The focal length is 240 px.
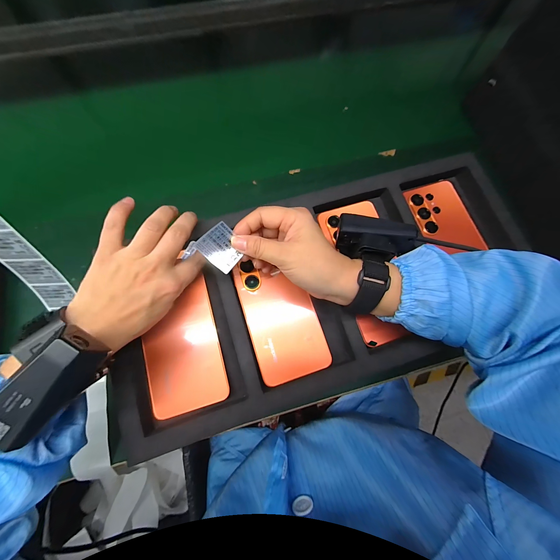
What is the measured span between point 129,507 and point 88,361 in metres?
0.503

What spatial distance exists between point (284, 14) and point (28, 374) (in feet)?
2.687

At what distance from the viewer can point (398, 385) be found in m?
0.450

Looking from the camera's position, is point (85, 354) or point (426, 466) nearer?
point (85, 354)

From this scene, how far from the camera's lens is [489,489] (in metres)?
0.152

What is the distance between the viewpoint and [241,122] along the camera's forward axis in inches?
18.50

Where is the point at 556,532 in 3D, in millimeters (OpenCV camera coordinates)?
(148, 135, 125)

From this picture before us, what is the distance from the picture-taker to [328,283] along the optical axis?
205 mm

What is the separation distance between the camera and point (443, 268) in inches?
7.81

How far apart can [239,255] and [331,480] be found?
0.785 feet

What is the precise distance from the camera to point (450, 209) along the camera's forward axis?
0.299 m

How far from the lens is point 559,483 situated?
145mm

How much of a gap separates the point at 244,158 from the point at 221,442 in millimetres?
593

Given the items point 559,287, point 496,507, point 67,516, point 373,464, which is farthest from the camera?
point 67,516

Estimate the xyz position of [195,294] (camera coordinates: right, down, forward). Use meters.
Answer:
(-0.095, 0.017, 0.266)

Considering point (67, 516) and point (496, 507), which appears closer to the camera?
point (496, 507)

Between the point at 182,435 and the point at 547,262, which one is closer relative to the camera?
the point at 547,262

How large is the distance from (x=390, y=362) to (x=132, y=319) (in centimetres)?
25.6

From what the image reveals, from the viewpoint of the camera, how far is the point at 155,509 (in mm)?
468

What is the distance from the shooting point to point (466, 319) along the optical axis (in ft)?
0.661

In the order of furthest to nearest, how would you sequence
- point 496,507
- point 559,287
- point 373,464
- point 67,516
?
point 67,516 → point 373,464 → point 559,287 → point 496,507

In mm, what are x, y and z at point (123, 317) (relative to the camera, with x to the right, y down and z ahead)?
(-133, 32, 200)

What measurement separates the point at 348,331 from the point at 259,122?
0.446 metres
